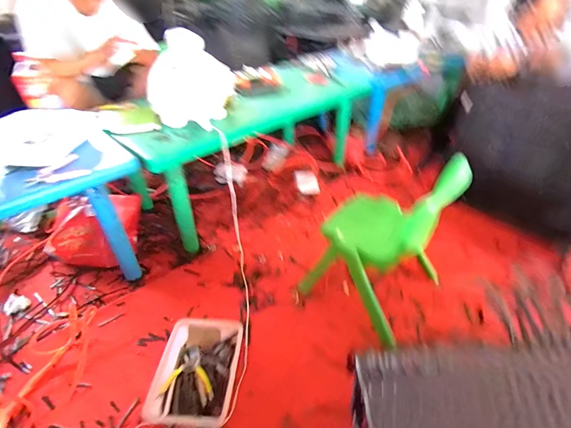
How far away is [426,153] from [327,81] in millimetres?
746

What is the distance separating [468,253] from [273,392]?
42.85 inches

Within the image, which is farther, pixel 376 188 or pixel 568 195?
pixel 376 188

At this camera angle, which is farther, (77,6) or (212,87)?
(77,6)

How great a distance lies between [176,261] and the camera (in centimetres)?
131.5

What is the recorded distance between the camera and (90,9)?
150.7 cm

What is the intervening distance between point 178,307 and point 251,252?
352 mm

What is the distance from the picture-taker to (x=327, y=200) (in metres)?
1.694

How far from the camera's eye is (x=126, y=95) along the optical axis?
1.800 metres

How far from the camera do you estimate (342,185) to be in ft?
5.819

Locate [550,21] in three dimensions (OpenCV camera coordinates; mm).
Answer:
(1271, -926, 1497)

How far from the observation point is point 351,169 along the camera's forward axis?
1.904m

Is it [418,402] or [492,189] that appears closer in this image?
[418,402]

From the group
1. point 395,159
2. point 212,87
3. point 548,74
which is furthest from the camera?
point 395,159

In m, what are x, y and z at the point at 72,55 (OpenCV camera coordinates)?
(-0.995, -0.740, 1.454)

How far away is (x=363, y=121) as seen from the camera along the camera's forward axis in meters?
2.013

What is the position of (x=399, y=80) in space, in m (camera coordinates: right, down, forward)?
(0.691, -0.805, 1.882)

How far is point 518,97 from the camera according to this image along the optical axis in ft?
4.643

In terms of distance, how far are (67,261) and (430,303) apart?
1.418m

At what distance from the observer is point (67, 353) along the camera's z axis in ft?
3.217

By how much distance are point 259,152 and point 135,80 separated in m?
0.816

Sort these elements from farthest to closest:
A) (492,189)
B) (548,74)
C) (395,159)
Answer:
(395,159), (492,189), (548,74)

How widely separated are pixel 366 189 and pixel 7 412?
1.641 m
